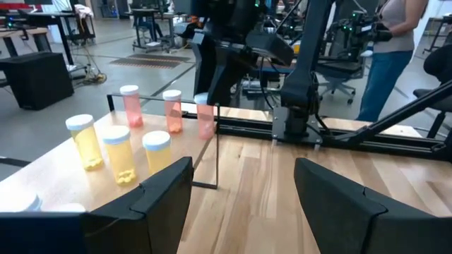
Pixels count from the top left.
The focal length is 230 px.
Input: Judging by the image, how wide do you think the white cap near (156,138) is?
A. 0.026 meters B. 0.014 meters C. 0.007 meters
Output: A
Input: Of the white cap near (156,138) and the pink bottle near (129,90), which lies nearer to the camera?
A. the white cap B. the pink bottle
Output: A
